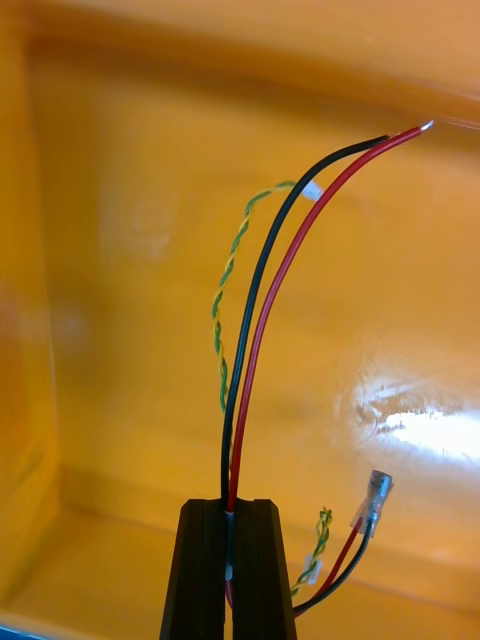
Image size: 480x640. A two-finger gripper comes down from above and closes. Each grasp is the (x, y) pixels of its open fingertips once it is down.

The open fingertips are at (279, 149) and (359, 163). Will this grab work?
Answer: No

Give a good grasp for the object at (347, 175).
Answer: [[263, 219], [330, 258]]

